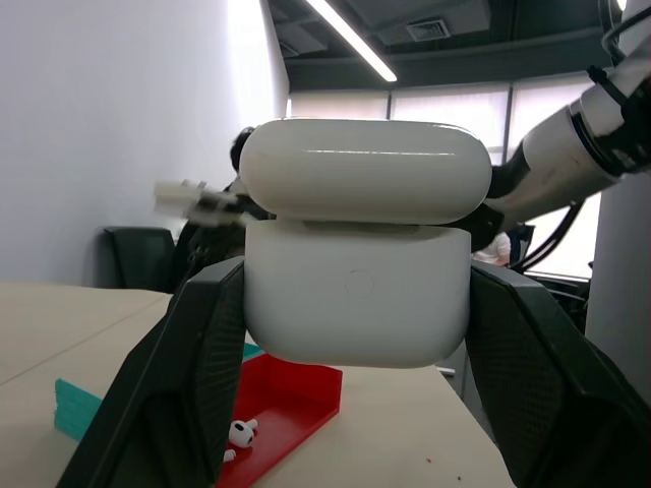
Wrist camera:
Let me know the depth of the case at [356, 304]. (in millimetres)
Looks like 84 mm.
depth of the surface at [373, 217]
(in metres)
Roughly 0.083 m.
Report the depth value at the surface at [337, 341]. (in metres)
I'd estimate 0.085 m.
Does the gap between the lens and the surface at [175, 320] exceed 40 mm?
Yep.
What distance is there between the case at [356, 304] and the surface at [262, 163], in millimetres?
Roughly 35 mm in a straight line.
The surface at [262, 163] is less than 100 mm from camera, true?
Yep.
